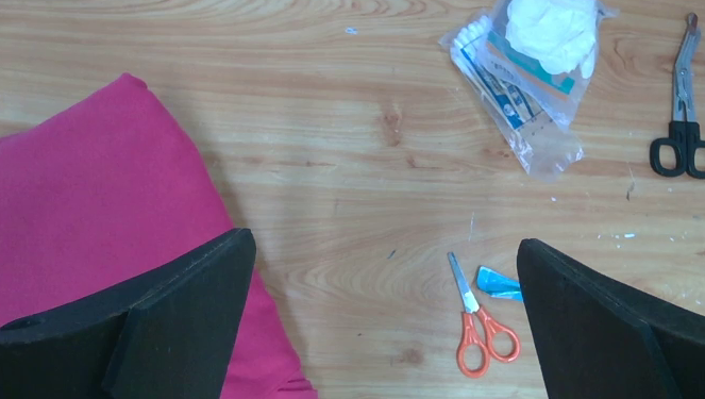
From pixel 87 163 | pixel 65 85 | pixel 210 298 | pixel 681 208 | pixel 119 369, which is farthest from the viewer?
pixel 681 208

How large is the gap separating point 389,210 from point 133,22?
231 mm

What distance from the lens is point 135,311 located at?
8.5 cm

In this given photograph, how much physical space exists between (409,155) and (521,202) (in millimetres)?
95

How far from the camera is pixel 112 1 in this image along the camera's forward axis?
0.338m

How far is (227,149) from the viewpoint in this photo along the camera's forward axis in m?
0.336

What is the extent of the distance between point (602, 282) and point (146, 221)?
0.250 metres

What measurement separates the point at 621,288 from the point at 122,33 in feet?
1.172

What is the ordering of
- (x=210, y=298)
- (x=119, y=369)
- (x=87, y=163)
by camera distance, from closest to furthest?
(x=119, y=369) < (x=210, y=298) < (x=87, y=163)

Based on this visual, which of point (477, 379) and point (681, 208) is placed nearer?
point (477, 379)

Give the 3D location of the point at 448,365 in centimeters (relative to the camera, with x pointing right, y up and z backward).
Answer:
(7.0, -12.1, -33.4)

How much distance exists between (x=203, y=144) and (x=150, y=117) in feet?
0.193

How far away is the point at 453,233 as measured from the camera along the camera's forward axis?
0.343m

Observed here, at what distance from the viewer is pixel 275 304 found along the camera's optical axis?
0.986 ft

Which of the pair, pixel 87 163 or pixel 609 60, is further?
pixel 609 60

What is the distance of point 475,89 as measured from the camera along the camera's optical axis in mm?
346

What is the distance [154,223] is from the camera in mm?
277

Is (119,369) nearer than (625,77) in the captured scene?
Yes

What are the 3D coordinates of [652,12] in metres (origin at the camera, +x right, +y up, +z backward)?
(0.259, 0.162, -0.370)

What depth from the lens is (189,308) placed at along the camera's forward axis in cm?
10.6

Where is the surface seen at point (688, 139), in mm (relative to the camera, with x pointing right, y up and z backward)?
(280, 49, -358)

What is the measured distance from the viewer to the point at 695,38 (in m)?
0.367

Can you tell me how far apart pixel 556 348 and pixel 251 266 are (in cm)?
9.3
